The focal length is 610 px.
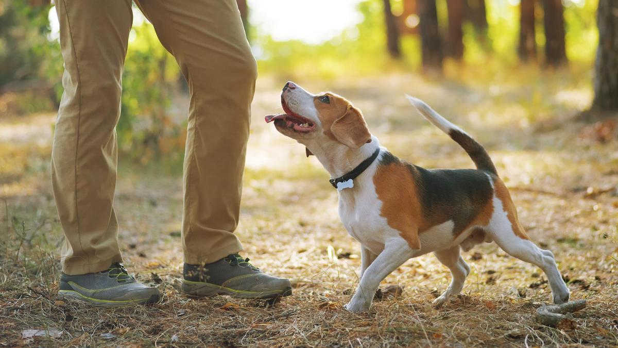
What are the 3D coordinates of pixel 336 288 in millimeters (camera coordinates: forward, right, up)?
(3809, 172, -717)

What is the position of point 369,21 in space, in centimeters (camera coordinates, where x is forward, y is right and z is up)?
(3284, 326, 818)

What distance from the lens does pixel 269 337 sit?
2.90m

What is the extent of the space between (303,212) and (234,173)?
283 cm

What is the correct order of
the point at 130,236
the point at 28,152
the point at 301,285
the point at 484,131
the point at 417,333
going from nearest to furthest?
the point at 417,333, the point at 301,285, the point at 130,236, the point at 28,152, the point at 484,131

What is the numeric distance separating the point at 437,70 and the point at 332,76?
3.14 metres

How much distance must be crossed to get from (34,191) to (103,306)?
11.8 ft

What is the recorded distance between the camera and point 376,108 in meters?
12.7

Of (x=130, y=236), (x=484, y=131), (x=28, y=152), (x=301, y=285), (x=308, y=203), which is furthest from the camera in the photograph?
(x=484, y=131)

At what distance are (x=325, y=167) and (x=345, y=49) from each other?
88.4 ft

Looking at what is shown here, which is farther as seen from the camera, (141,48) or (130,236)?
(141,48)

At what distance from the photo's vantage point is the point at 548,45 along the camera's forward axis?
14.7 meters

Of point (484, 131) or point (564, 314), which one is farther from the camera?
point (484, 131)

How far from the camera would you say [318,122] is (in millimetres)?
3324

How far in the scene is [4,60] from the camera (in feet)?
43.9

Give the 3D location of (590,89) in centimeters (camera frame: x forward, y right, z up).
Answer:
(1106, 510, 153)

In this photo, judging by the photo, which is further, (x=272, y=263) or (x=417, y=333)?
(x=272, y=263)

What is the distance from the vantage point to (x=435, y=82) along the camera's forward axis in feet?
52.2

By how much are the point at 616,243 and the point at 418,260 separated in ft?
4.50

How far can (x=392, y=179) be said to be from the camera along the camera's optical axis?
3.34 m

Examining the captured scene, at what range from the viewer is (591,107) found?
870cm

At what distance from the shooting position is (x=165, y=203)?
645 cm

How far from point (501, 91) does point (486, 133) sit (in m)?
4.15
